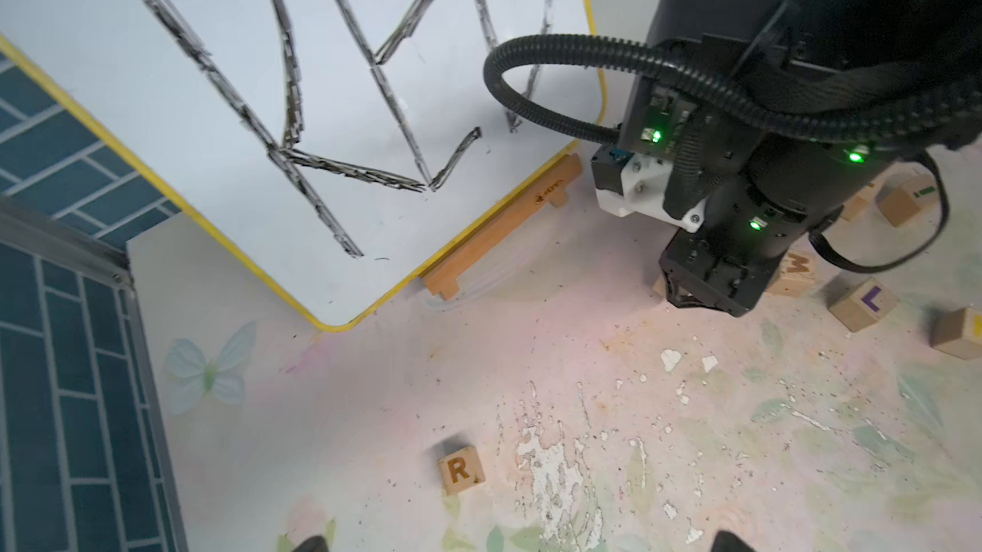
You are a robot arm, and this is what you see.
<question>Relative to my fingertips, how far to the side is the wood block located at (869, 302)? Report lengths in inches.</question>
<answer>12.1 to the right</answer>
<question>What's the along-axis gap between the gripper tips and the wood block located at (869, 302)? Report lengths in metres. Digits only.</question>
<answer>0.244</answer>
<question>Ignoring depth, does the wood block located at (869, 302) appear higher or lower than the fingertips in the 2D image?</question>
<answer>higher</answer>
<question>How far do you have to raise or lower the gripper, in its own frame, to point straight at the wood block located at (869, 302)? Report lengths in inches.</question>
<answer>2.0 down</answer>
